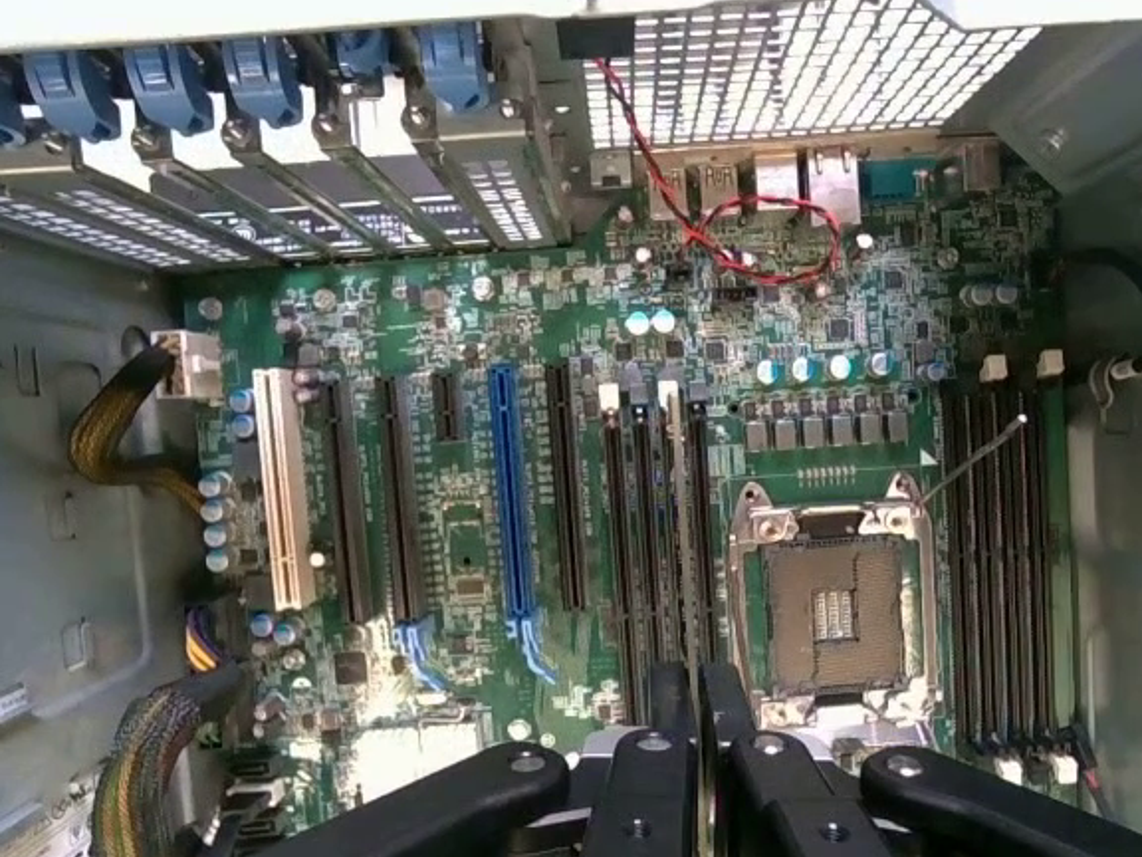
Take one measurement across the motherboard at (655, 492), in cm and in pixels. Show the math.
Actual size ≈ 31.8 cm
Edge pixels: (205, 521), (1064, 467)
Apparent size = √((1064 - 205)² + (521 - 467)²) = 861 px
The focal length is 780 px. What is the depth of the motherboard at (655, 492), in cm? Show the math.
Depth = focal length · actual size / apparent size = 780 · 31.8 / 861 = 28.8 cm
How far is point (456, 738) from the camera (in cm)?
29.3
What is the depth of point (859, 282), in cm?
28.7
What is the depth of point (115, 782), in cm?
21.0
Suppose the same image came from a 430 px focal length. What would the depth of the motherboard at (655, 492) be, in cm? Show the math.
Depth = focal length · actual size / apparent size = 430 · 31.8 / 861 = 15.9 cm
